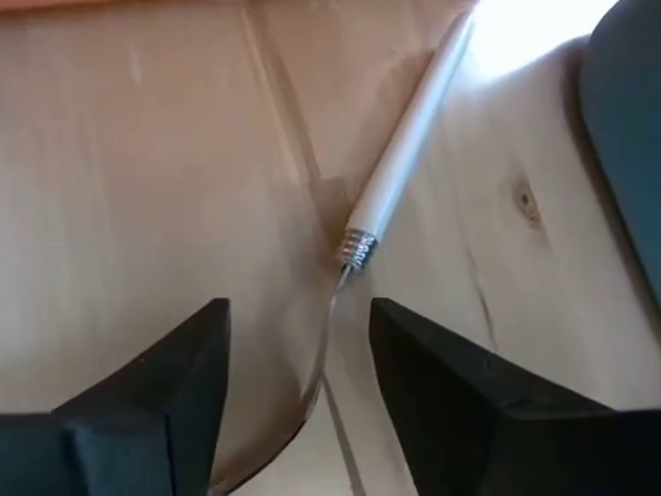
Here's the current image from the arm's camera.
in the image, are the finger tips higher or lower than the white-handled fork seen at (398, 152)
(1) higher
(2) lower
2
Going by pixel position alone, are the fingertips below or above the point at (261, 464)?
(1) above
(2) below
1
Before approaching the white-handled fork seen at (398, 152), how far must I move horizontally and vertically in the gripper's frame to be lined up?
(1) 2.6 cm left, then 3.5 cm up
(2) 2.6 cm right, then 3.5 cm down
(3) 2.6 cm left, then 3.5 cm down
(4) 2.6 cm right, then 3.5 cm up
4
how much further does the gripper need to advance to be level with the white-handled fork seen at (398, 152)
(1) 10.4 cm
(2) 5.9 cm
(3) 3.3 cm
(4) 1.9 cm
3
